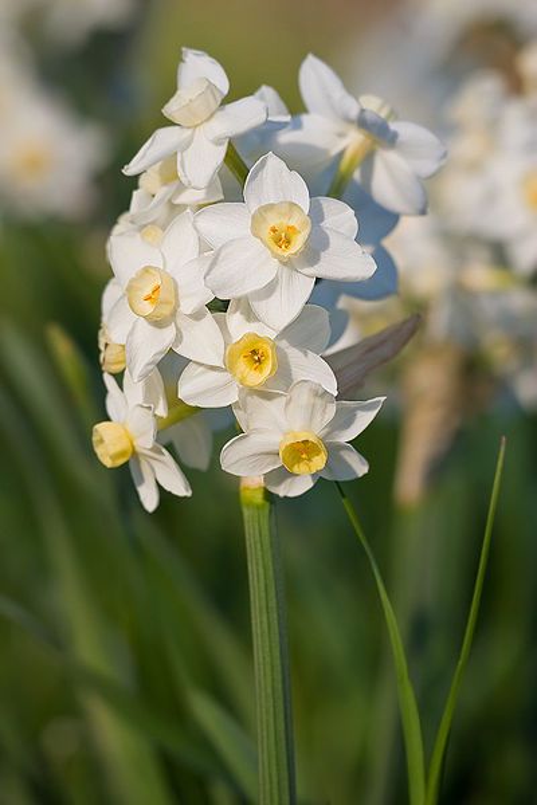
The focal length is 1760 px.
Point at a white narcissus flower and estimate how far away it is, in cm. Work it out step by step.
Pixel: (279, 243)
Edge pixels: (203, 238), (372, 258)
Size in the image = sqrt((372 - 203)^2 + (258 - 238)^2) = 170 px
Actual size: about 3.5 cm
Distance from the camera = focal length * actual size / size in the image = 1760 * 3.5 / 170 = 36.2 cm
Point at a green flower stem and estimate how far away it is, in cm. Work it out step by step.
Pixel: (267, 648)
Edge pixels: (257, 479), (281, 804)
Size in the image = sqrt((281 - 257)^2 + (804 - 479)^2) = 326 px
Actual size: about 6.8 cm
Distance from the camera = focal length * actual size / size in the image = 1760 * 6.8 / 326 = 36.7 cm
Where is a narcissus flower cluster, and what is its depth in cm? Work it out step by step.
Pixel: (250, 278)
Edge pixels: (181, 495), (318, 61)
Size in the image = sqrt((318 - 181)^2 + (495 - 61)^2) = 455 px
Actual size: about 9.4 cm
Distance from the camera = focal length * actual size / size in the image = 1760 * 9.4 / 455 = 36.4 cm
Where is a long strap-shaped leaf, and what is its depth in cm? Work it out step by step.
Pixel: (400, 672)
Edge pixels: (336, 482), (422, 804)
Size in the image = sqrt((422 - 336)^2 + (804 - 482)^2) = 333 px
Actual size: about 7.1 cm
Distance from the camera = focal length * actual size / size in the image = 1760 * 7.1 / 333 = 37.5 cm
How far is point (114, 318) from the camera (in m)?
0.372
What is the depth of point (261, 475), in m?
0.363
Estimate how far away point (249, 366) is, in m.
0.350
